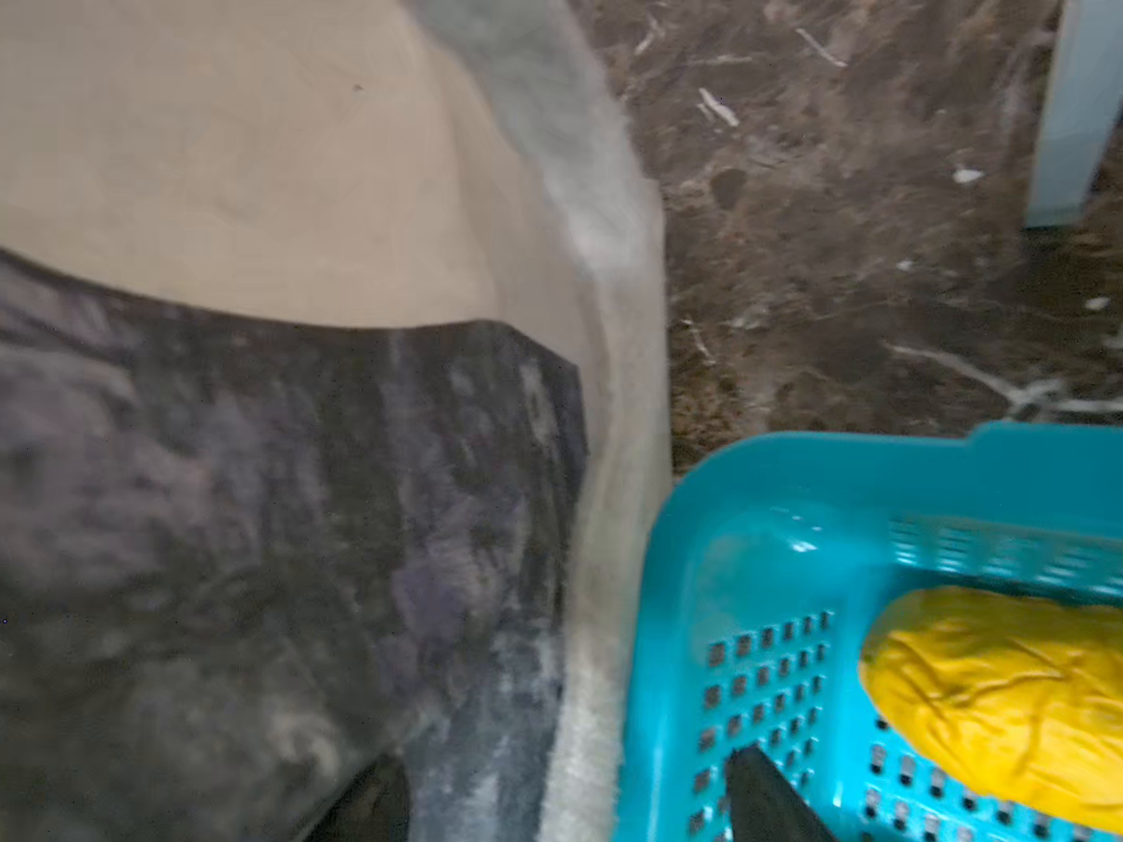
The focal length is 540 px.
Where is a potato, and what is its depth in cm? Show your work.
Position in the image: (1076, 712)
Edge pixels: (1052, 816), (1108, 606)
Size in the image = √((1108 − 1052)² + (816 − 606)²) = 217 px
True size ≈ 5.0 cm
Depth = focal length × true size / size in the image = 540 × 5.0 / 217 = 12.4 cm
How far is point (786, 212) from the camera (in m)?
0.218
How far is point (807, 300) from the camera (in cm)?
21.2
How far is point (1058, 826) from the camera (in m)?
0.163
